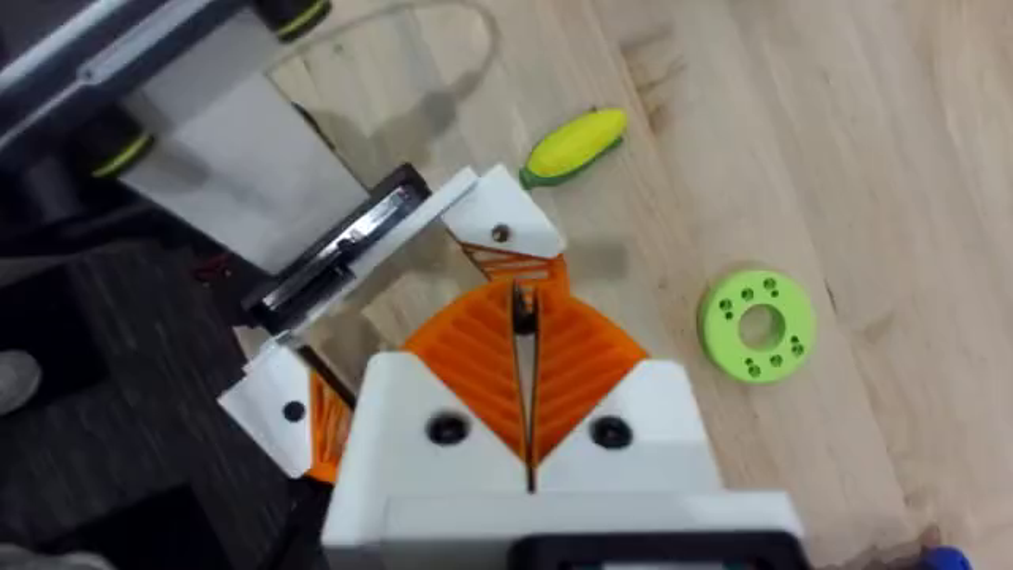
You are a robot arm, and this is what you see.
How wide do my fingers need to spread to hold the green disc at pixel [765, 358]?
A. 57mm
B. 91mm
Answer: B.
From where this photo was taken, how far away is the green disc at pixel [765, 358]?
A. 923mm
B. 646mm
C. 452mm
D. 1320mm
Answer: C.
